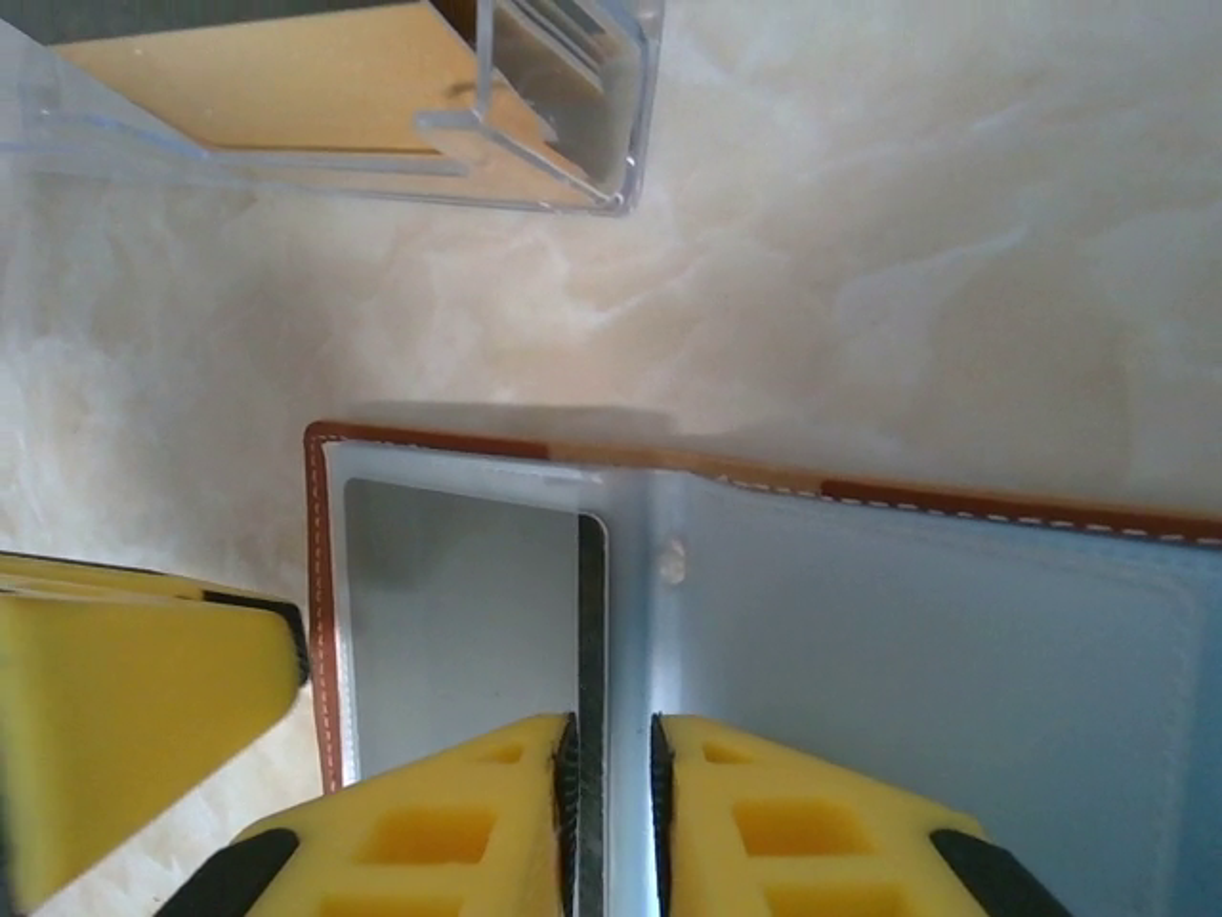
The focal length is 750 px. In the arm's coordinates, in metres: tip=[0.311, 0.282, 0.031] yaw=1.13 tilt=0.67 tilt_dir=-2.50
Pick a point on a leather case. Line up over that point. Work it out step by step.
Leather case: at (1007, 658)
Going straight down, the gripper lands at: (660, 716)
Error right in the picture ≈ 0.042 m
Error up in the picture ≈ 0.017 m
Picture right, in the arm's axes = (cos(yaw), sin(yaw)) = (cos(1.13), sin(1.13)) = (0.427, 0.904)
Picture up, in the arm's axes = (-sin(yaw), cos(yaw)) = (-0.904, 0.427)
Move = error right · picture right + error up · picture up = 0.042 · (0.427, 0.904) + 0.017 · (-0.904, 0.427) = (0.003, 0.045) m
Target = tip + move = (0.311, 0.282) + (0.003, 0.045) = (0.314, 0.327) m
Length of the move = √(0.003² + 0.045²) = 0.045 m
Lined up already (within 0.02 m)? 0.045 ≥ 0.02, so no
